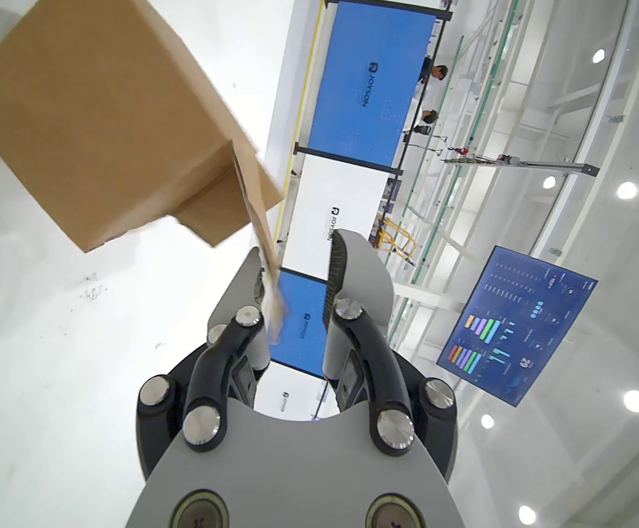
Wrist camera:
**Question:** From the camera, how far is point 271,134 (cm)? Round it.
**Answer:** 195 centimeters

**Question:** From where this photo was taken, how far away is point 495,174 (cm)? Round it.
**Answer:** 466 centimeters

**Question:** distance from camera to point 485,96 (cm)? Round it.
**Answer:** 422 centimeters

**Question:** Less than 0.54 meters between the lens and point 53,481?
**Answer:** yes

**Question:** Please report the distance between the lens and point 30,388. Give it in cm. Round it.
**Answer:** 18 centimeters

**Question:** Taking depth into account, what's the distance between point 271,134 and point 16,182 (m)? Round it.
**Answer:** 2.05 meters

